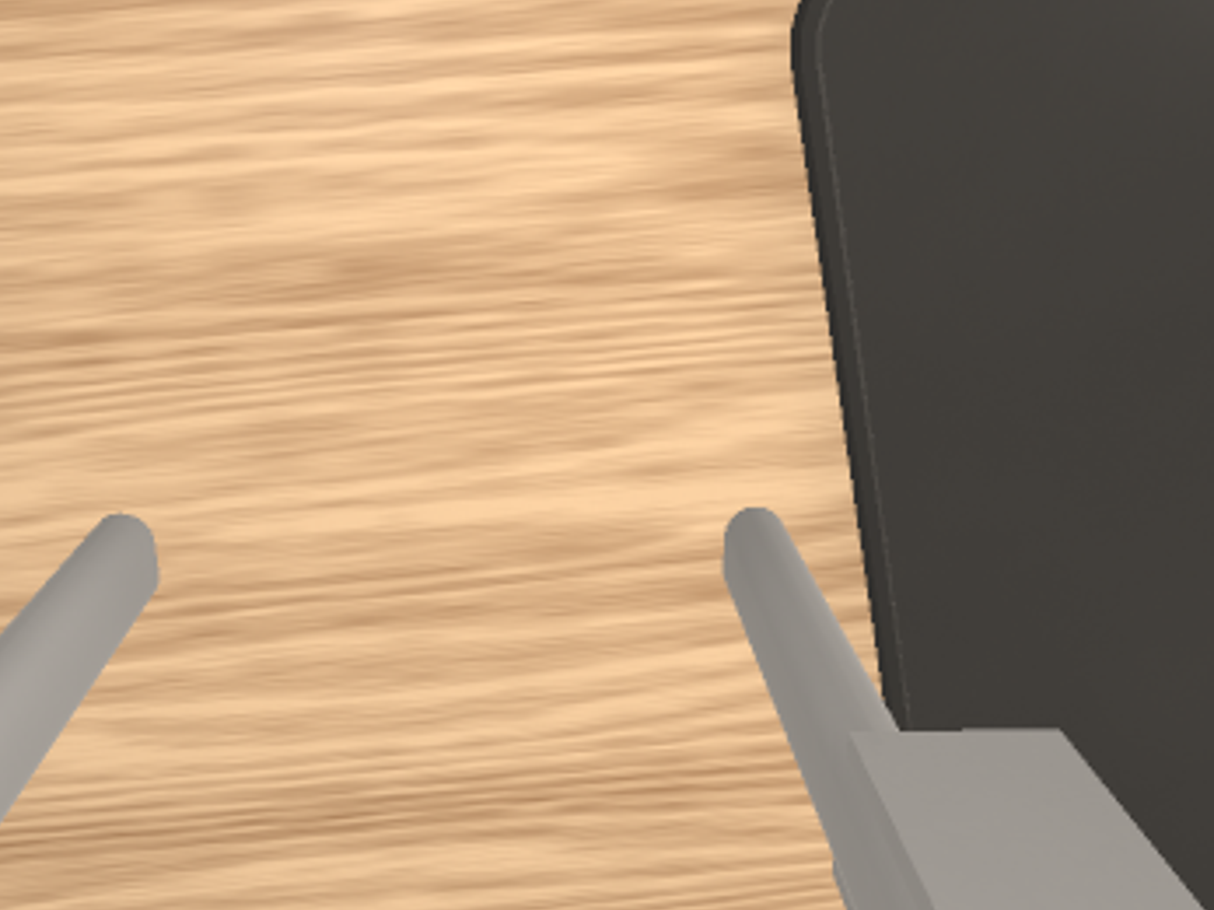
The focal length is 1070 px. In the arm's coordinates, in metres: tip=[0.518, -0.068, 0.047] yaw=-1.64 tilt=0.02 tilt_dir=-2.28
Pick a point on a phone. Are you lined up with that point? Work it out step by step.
Phone: at (1149, 327)
Going straight down, the gripper lands at: (448, 495)
Error right in the image ≈ 0.091 m
Error up in the image ≈ 0.025 m
Image right, in the arm's axes = (cos(yaw), sin(yaw)) = (cos(-1.64), sin(-1.64)) = (-0.069, -0.998)
Image up, in the arm's axes = (-sin(yaw), cos(yaw)) = (0.998, -0.069)
Move = error right · image right + error up · image up = 0.091 · (-0.069, -0.998) + 0.025 · (0.998, -0.069) = (0.019, -0.093) m
Target = tip + move = (0.518, -0.068) + (0.019, -0.093) = (0.537, -0.161) m
Distance to move = √(0.019² + (-0.093)²) = 0.095 m
Lined up (within 0.02 m)? 0.095 ≥ 0.02, so no
